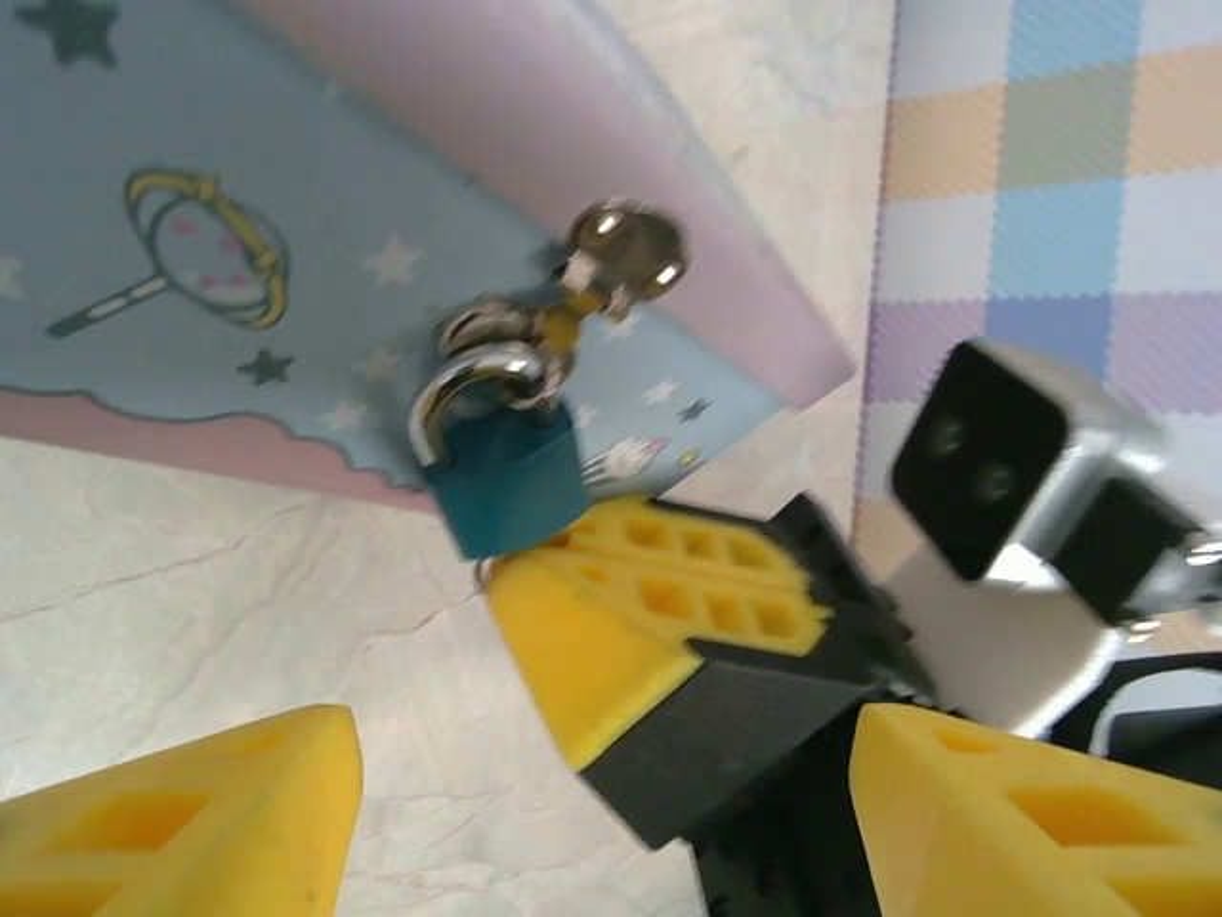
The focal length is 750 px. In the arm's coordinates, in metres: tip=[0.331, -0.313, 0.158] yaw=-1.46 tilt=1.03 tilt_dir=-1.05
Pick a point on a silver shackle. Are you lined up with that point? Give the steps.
Silver shackle: at (516, 363)
Where the gripper would land, going straight down: (101, 588)
Offset right in the image ≈ 0.005 m
Offset up in the image ≈ 0.048 m
Image right, in the arm's axes = (cos(yaw), sin(yaw)) = (cos(-1.46), sin(-1.46)) = (0.111, -0.994)
Image up, in the arm's axes = (-sin(yaw), cos(yaw)) = (0.994, 0.111)
Move = offset right * image right + offset up * image up = 0.005 * (0.111, -0.994) + 0.048 * (0.994, 0.111) = (0.048, 0.000) m
Target = tip + move = (0.331, -0.313) + (0.048, 0.000) = (0.379, -0.313) m
Distance to move = sqrt(0.048^2 + 0.000^2) = 0.048 m
Lined up (within 0.02 m)? 0.048 >= 0.02, so no
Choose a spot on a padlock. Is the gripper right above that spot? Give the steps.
Padlock: at (503, 469)
Where the gripper would land, going straight down: (101, 588)
Offset right in the image ≈ 0.012 m
Offset up in the image ≈ 0.032 m
Image right, in the arm's axes = (cos(yaw), sin(yaw)) = (cos(-1.46), sin(-1.46)) = (0.111, -0.994)
Image up, in the arm's axes = (-sin(yaw), cos(yaw)) = (0.994, 0.111)
Move = offset right * image right + offset up * image up = 0.012 * (0.111, -0.994) + 0.032 * (0.994, 0.111) = (0.033, -0.008) m
Target = tip + move = (0.331, -0.313) + (0.033, -0.008) = (0.364, -0.321) m
Distance to move = sqrt(0.033^2 + (-0.008)^2) = 0.034 m
Lined up (within 0.02 m)? 0.034 >= 0.02, so no
